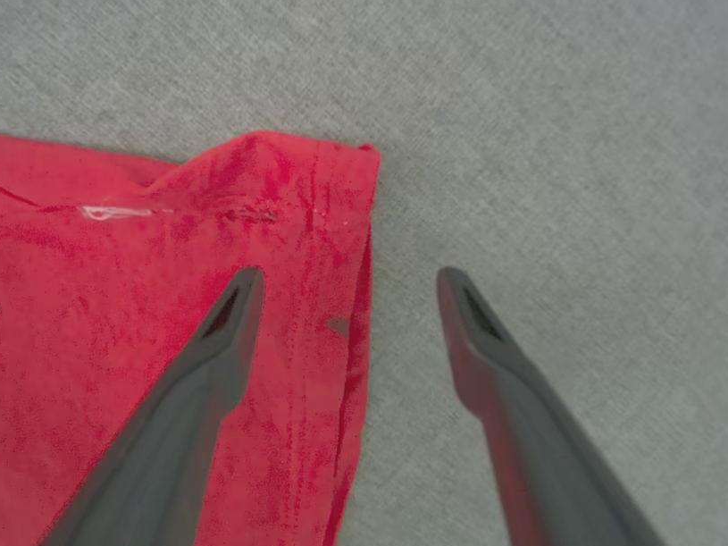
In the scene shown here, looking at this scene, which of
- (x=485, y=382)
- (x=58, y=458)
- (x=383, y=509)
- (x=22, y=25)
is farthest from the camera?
(x=383, y=509)

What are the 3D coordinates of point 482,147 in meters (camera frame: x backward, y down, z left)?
(-0.151, -0.044, -0.041)

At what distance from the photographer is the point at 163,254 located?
13.5 centimetres

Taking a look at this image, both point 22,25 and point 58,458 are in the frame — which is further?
point 58,458

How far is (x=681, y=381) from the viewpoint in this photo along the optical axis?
0.612ft

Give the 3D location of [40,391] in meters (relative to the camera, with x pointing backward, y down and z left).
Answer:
(-0.137, 0.039, 0.107)

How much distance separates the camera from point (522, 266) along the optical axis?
161 mm

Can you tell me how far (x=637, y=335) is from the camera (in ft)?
0.581

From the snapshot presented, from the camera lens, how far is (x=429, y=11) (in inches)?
5.52

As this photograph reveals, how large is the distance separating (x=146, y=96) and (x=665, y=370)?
0.721 feet

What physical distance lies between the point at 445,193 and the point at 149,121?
99 millimetres

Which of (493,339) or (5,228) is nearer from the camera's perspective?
(493,339)

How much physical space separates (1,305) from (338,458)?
0.405ft

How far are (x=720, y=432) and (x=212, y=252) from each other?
0.228 meters

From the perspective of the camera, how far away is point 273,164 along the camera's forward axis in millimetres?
131

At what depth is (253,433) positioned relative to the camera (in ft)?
0.502

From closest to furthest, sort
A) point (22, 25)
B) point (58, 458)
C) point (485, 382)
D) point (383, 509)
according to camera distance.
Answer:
1. point (485, 382)
2. point (22, 25)
3. point (58, 458)
4. point (383, 509)

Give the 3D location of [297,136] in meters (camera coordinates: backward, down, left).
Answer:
(-0.132, -0.043, 0.021)

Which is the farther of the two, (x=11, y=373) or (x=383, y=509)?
(x=383, y=509)

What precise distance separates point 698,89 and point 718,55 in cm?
1.7

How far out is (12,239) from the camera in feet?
0.417

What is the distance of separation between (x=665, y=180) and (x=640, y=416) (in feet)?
0.316

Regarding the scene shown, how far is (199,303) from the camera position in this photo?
13.9 centimetres
